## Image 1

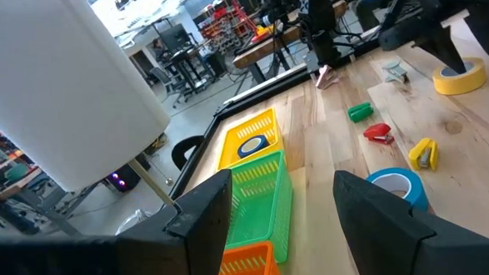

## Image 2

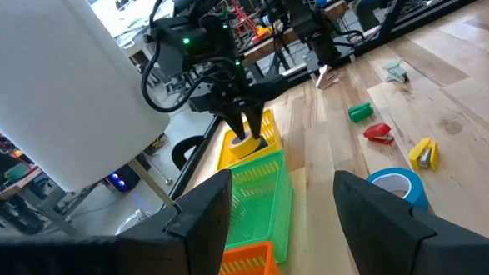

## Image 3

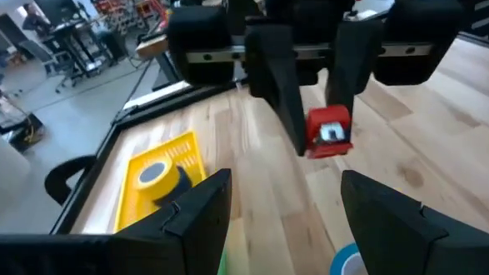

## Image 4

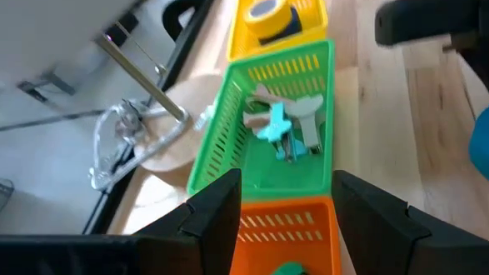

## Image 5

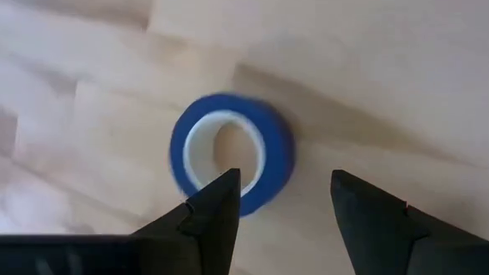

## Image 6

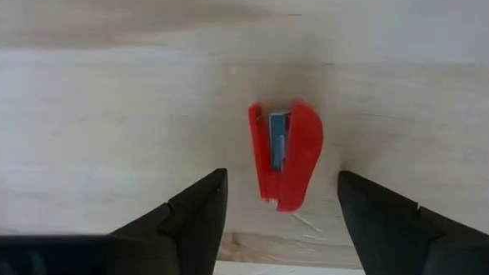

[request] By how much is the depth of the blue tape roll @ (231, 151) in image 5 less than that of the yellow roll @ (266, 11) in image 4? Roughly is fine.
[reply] 7 in
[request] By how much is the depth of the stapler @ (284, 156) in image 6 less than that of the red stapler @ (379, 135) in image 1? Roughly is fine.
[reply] 11 in
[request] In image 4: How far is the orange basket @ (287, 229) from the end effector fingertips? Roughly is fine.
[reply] approximately 4 in
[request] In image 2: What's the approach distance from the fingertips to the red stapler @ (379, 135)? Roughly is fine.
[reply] approximately 10 in
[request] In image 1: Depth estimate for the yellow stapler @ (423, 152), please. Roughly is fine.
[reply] approximately 12 in
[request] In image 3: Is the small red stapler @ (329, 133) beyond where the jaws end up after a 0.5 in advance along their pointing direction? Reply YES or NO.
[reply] YES
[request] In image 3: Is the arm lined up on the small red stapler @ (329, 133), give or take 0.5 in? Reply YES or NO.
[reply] NO
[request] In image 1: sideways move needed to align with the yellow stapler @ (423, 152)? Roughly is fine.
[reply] right 7 in
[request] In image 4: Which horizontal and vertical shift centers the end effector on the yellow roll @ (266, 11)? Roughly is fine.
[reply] left 0 in, up 4 in
